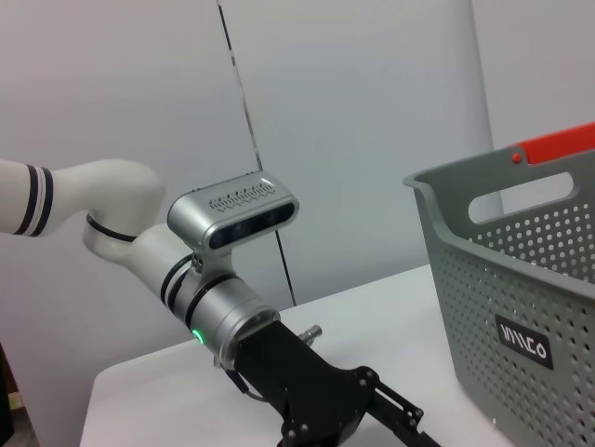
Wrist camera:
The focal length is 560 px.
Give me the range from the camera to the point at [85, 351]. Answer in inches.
30.5 inches
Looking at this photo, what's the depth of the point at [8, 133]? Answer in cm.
71.3 centimeters
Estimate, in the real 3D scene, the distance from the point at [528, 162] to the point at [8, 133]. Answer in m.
0.610 meters
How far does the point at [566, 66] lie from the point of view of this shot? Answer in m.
0.667 meters
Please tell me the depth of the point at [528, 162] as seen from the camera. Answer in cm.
52.7 centimeters
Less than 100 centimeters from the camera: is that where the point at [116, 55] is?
Yes
